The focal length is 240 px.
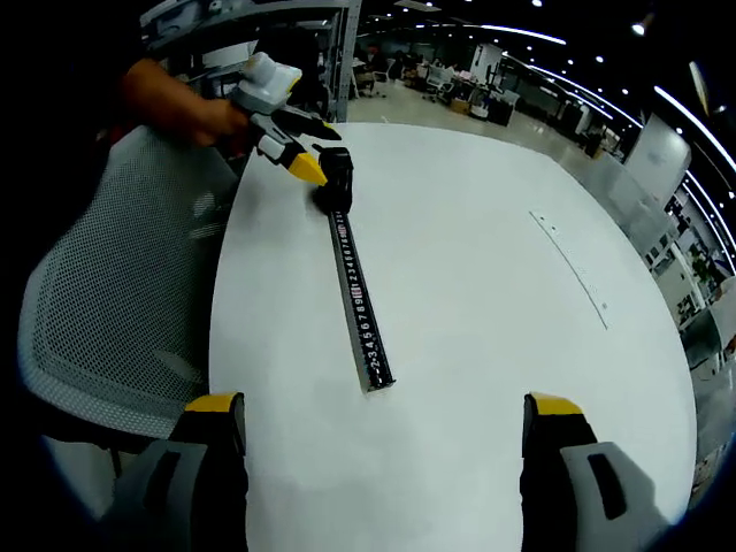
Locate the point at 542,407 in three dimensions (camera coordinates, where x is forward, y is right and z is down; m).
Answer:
(0.073, 0.067, 0.051)

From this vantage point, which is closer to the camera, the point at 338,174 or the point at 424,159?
the point at 338,174

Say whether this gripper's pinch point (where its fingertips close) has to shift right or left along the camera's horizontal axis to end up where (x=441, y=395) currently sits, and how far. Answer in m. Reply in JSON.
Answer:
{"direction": "right", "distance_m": 0.060}

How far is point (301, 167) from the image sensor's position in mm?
255

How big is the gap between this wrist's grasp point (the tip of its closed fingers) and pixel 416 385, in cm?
11.1

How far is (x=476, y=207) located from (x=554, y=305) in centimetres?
22.4

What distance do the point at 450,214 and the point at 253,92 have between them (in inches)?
13.83

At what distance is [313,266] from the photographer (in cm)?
29.0

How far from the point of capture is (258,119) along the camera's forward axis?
223mm

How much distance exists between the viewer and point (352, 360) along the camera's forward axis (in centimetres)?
23.1

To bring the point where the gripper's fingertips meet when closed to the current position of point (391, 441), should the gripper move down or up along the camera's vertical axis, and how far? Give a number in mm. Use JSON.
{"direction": "down", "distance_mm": 82}

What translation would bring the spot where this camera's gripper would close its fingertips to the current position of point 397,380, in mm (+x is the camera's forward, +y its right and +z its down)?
(99, 16, 32)

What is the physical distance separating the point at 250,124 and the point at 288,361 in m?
0.287

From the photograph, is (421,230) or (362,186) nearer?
(421,230)

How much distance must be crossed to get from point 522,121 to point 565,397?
588.8 centimetres

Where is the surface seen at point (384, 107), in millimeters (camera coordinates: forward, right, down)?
(2938, 116, -2601)

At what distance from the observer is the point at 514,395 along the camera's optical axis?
8.76 inches

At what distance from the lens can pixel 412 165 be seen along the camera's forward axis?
18.59 inches

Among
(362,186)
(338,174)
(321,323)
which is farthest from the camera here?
(362,186)

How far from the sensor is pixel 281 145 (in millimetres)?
234

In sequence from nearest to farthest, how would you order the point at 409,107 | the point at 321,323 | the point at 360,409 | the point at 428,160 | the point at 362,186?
the point at 360,409
the point at 321,323
the point at 362,186
the point at 428,160
the point at 409,107

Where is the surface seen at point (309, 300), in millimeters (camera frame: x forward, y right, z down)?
(263, -74, 19)

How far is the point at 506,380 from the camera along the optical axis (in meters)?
0.233

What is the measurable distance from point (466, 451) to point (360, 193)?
0.389 m

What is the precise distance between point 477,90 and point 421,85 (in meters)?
1.120

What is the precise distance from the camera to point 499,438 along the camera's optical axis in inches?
7.62

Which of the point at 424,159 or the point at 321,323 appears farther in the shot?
the point at 424,159
